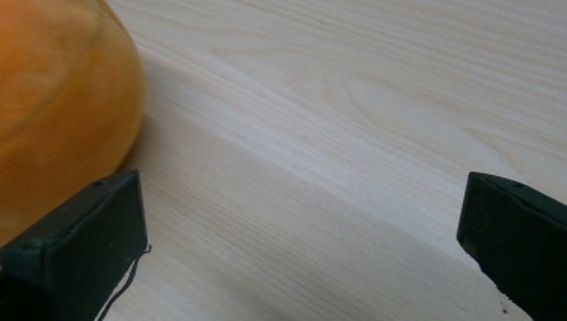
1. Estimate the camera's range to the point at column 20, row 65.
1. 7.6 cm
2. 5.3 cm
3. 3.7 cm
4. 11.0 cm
4. 11.0 cm
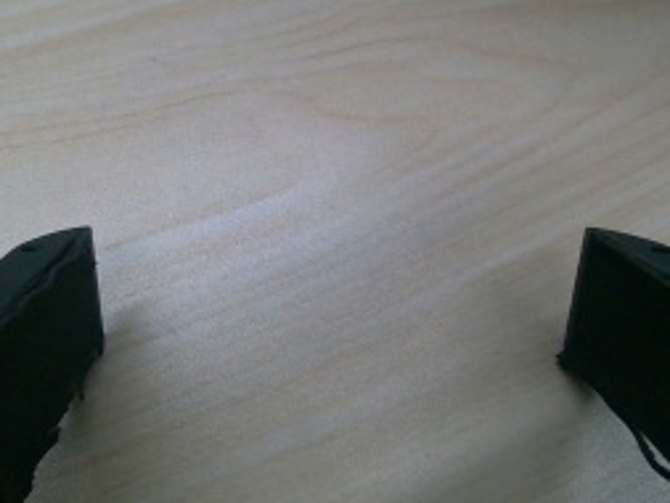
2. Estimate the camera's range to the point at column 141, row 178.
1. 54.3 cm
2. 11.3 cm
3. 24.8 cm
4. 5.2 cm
2. 11.3 cm
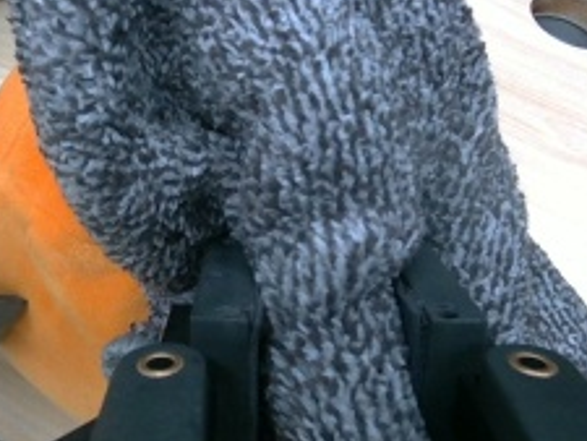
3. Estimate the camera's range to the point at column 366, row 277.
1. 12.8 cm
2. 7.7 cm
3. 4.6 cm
2. 7.7 cm
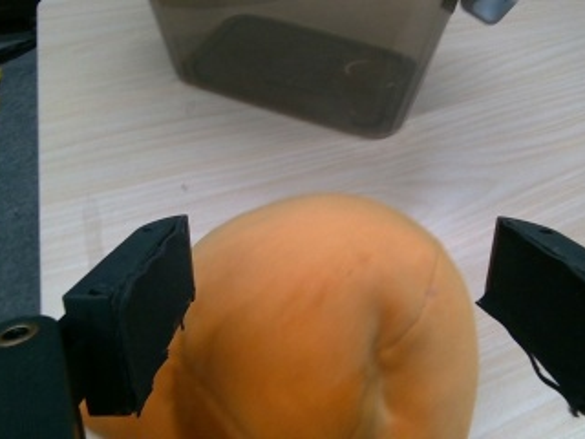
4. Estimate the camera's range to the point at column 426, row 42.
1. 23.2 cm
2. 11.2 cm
1. 23.2 cm
